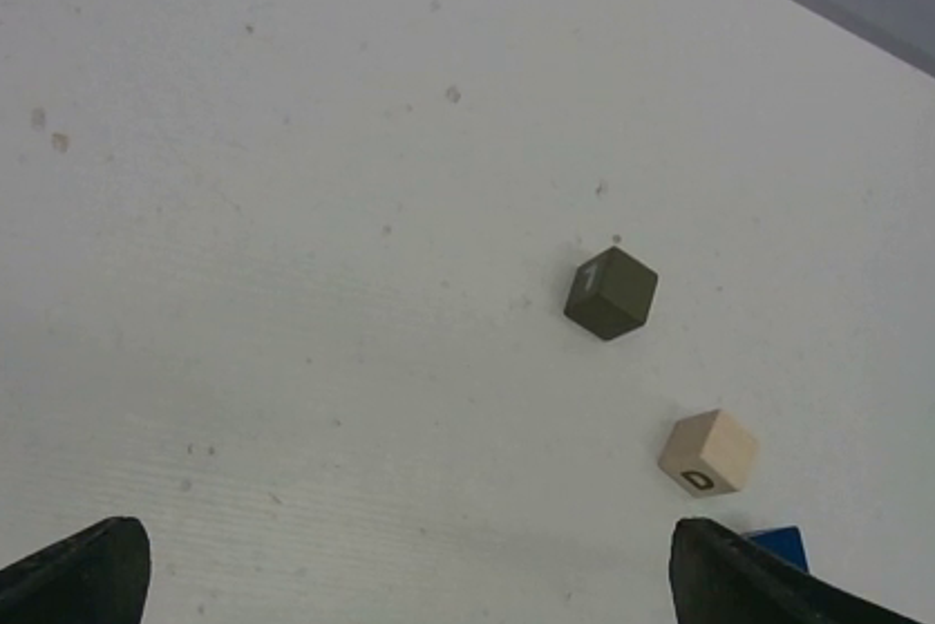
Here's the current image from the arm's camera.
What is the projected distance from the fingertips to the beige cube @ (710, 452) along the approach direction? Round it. 0.19 m
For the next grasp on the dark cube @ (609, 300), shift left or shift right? Right
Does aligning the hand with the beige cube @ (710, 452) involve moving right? Yes
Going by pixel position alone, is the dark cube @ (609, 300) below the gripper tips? No
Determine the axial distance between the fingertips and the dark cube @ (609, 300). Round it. 0.23 m
